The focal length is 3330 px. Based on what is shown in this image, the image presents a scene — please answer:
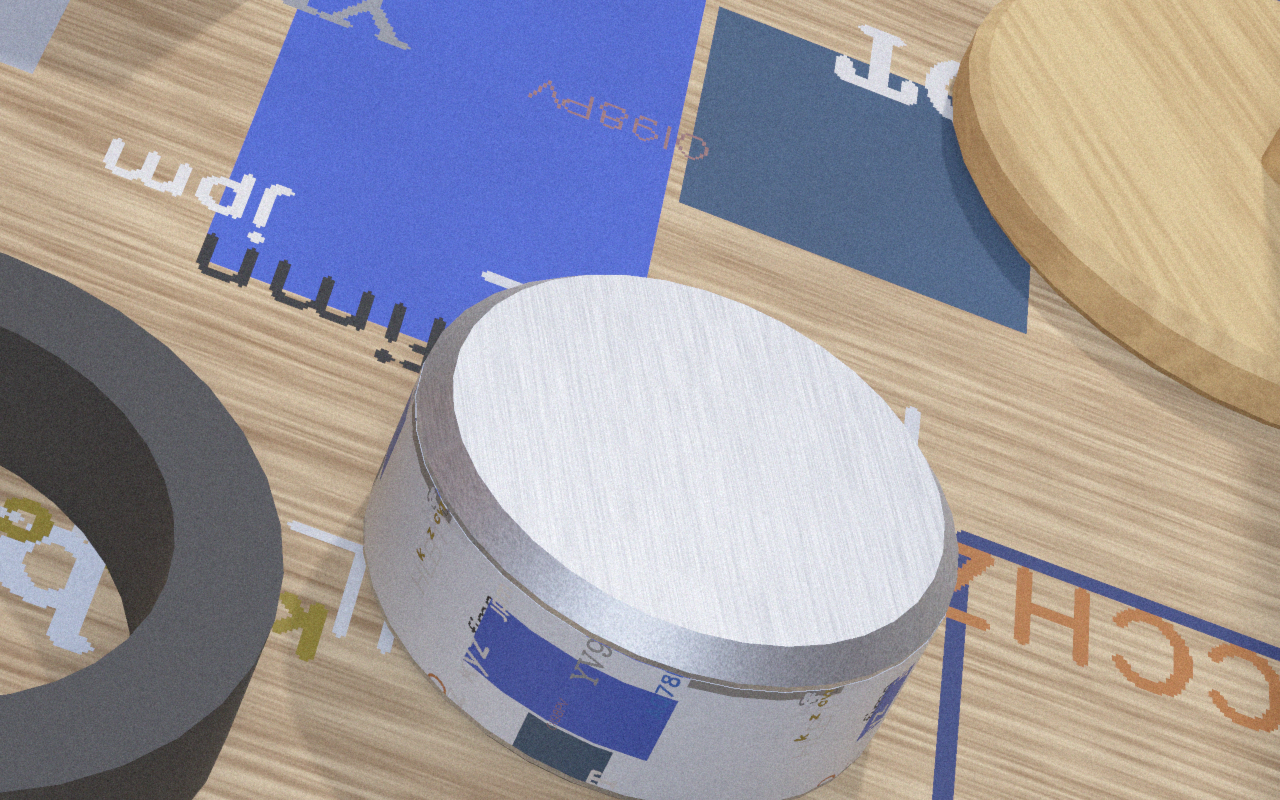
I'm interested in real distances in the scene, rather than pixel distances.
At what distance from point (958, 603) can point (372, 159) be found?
12.7 cm

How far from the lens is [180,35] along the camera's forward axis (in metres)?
0.579

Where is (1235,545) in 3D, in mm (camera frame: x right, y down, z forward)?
(103, 25, 578)

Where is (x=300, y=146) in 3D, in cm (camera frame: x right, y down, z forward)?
(-5.8, -4.3, 56.7)

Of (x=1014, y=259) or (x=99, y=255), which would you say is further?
(x=1014, y=259)

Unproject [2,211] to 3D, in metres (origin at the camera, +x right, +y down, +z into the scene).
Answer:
(-0.101, -0.030, 0.527)

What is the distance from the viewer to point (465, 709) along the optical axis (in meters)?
0.474

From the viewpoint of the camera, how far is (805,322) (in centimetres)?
58.1

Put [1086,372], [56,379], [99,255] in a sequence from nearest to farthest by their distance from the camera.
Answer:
1. [56,379]
2. [99,255]
3. [1086,372]

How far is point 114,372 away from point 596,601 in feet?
0.252

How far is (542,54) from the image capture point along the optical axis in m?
0.614

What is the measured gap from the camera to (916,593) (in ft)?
1.577

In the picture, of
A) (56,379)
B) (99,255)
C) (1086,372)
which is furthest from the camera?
(1086,372)

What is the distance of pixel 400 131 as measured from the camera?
1.905 ft

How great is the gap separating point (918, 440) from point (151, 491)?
0.156 metres

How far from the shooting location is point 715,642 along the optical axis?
18.05 inches

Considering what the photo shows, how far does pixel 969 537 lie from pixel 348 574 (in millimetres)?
115

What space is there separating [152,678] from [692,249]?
0.182 meters

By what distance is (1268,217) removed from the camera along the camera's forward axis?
63.5 cm

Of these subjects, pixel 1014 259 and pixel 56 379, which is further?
pixel 1014 259

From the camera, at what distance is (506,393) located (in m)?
0.481

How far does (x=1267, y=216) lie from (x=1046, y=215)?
0.167 ft

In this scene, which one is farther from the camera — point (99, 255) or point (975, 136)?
point (975, 136)
